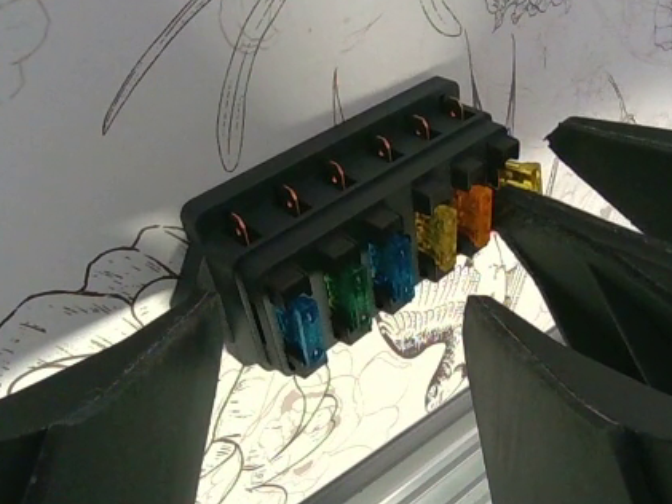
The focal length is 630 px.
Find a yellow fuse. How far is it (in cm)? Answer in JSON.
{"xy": [519, 173], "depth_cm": 17.9}
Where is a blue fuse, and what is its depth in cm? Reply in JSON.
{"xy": [300, 324], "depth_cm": 14.3}
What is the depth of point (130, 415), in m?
0.09
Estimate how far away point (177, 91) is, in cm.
14.0
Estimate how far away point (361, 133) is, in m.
0.17
